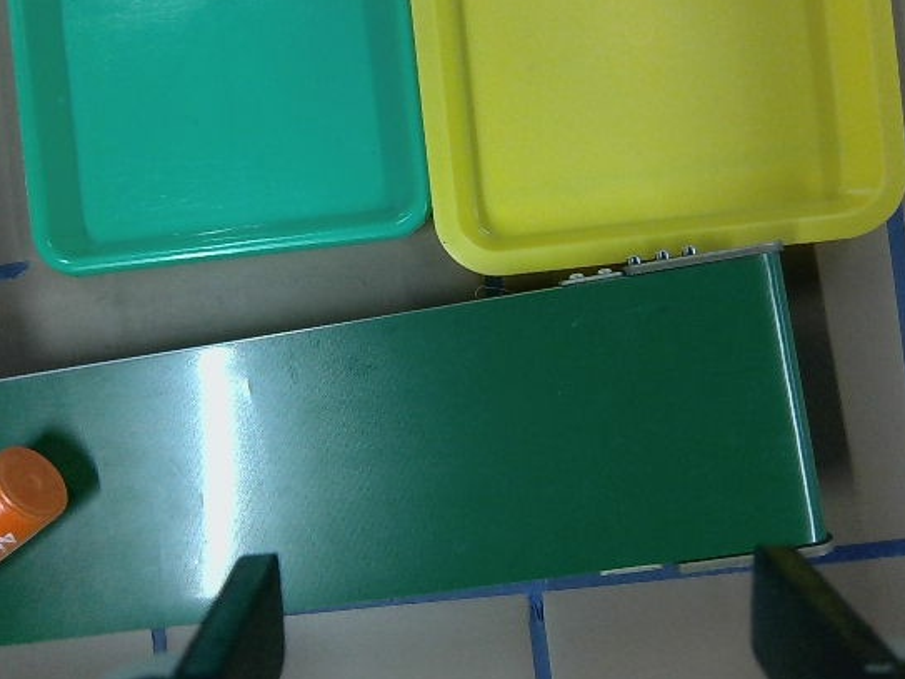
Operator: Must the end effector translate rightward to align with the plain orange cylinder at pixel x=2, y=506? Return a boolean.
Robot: False
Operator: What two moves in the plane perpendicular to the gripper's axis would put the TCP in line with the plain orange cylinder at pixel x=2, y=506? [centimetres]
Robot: It's 25.1 centimetres to the left and 8.4 centimetres down in the gripper's frame.
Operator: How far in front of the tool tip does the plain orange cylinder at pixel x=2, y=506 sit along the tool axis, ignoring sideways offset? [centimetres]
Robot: Close to 23.8 centimetres.
